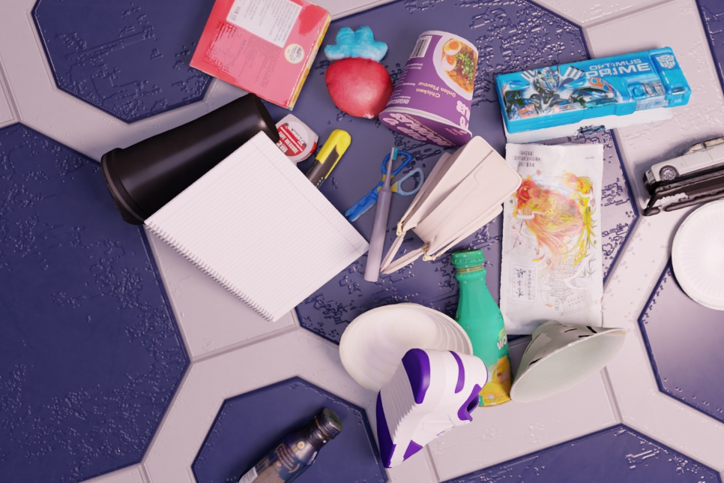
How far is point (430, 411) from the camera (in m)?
0.856
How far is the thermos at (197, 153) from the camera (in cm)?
90.0
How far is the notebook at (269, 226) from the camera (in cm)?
88.1
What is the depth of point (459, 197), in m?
0.817
